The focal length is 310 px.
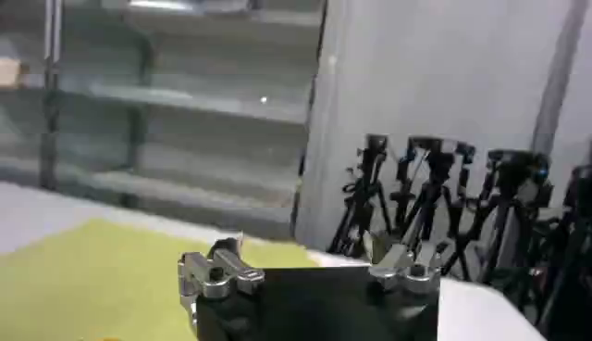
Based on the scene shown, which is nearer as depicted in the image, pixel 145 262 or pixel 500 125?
pixel 145 262

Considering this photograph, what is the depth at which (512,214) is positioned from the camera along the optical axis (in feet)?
3.702

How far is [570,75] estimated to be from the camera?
1.403 m

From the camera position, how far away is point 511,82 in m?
1.464

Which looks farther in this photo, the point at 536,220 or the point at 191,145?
the point at 191,145

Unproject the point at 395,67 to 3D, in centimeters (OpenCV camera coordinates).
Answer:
(47.9, -54.4, 152.5)

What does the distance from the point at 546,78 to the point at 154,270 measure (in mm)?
1812

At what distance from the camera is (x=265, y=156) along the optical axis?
60.28 inches

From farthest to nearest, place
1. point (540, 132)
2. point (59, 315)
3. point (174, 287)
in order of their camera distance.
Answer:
point (540, 132) > point (174, 287) > point (59, 315)

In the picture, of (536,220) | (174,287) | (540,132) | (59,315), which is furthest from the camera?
(540,132)

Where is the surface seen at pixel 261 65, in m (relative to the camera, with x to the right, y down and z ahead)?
(-0.188, -0.543, 1.499)

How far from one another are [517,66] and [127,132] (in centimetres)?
186.9

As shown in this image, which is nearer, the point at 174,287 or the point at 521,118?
the point at 174,287

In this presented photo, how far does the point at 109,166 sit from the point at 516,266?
5.531ft

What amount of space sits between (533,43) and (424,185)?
3.023ft

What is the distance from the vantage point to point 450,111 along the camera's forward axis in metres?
1.527

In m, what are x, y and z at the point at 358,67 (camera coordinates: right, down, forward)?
(0.295, -0.545, 1.530)

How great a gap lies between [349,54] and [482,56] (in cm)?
64.0

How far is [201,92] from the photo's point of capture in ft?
4.980

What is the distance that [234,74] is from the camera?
1.524m

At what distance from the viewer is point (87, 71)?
1.211 m

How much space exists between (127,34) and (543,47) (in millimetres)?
1892

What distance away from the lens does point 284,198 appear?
1.216 m
